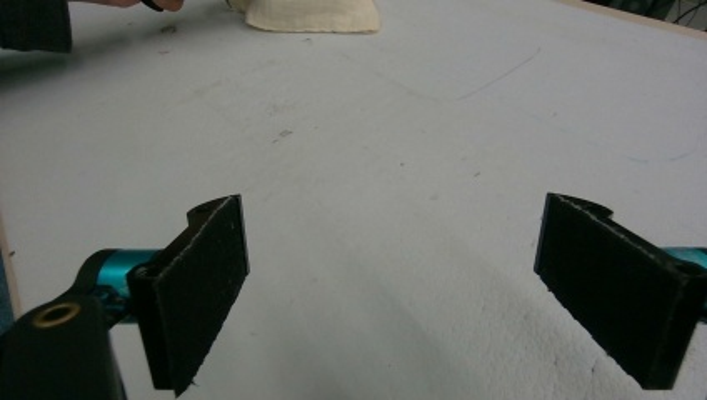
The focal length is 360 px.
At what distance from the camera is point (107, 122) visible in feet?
0.861

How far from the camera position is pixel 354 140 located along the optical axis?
0.237 metres

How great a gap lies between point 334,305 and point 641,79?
0.292 meters

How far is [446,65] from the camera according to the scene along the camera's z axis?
0.298 m

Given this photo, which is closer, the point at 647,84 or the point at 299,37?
the point at 647,84

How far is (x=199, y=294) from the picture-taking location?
0.249ft

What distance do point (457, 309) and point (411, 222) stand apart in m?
0.051

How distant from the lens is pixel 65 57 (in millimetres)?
339

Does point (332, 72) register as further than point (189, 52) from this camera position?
No

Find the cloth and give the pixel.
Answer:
[309,15]

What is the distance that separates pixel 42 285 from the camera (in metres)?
0.172

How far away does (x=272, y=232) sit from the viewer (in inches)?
7.36

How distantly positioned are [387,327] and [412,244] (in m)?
0.045

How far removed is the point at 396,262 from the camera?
0.569ft

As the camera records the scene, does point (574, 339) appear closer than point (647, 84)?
Yes

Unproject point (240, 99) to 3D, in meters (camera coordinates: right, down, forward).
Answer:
(-0.084, -0.077, 0.274)

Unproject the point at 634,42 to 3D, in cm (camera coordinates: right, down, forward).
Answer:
(24.7, -13.9, 31.4)
